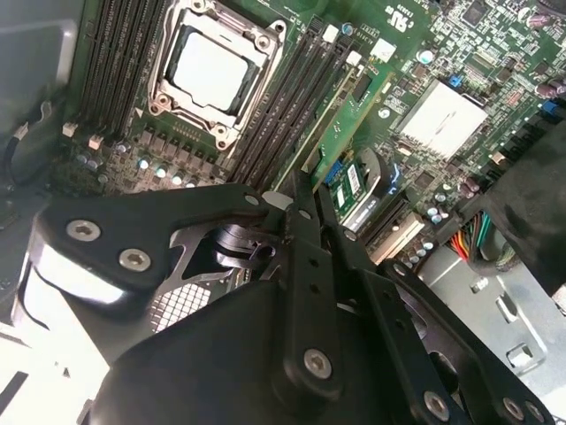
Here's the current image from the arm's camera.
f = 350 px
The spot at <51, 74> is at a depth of 24.2 cm.
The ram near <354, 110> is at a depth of 15.5 cm.
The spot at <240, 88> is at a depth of 24.8 cm.
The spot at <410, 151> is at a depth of 26.7 cm.
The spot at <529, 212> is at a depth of 21.4 cm.
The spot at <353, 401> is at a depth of 6.8 cm.
